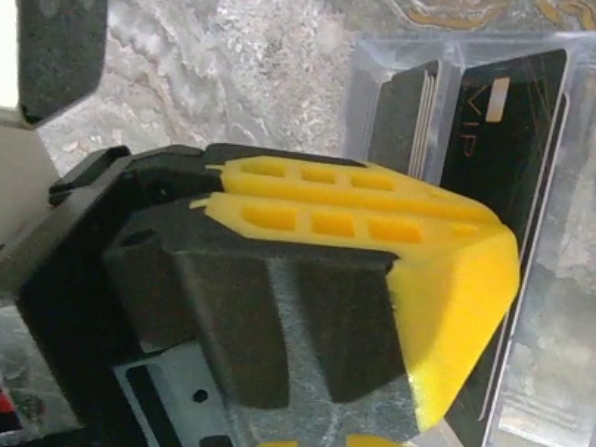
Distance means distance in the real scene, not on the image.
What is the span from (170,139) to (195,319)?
20.0 centimetres

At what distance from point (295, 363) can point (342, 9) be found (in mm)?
163

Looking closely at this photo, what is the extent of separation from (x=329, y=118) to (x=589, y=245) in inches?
4.14

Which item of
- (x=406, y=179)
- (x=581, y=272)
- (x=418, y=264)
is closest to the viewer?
(x=418, y=264)

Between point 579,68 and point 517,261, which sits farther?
point 579,68

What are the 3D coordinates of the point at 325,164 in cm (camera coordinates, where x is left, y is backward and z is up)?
(-0.7, -13.7, 1.4)

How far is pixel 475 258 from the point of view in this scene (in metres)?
0.10

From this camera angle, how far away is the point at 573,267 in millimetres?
172

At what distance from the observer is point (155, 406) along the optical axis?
10.8 cm

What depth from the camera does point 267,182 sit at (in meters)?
0.12

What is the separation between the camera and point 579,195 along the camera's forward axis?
170mm

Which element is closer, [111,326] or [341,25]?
[111,326]

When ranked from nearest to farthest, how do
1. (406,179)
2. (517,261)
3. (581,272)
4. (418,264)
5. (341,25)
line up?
(418,264) → (517,261) → (406,179) → (581,272) → (341,25)

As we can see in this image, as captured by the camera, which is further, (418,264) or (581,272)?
(581,272)

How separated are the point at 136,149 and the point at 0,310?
231 mm

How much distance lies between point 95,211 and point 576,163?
13.7 centimetres

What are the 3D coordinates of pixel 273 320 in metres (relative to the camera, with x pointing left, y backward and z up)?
(0.004, -0.095, -0.016)

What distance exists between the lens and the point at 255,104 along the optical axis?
0.816ft

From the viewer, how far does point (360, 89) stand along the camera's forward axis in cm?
21.7

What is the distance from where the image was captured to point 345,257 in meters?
0.09

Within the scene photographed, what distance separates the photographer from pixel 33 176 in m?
0.13

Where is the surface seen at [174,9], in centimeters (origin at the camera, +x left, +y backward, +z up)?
(5.8, -27.9, 10.1)
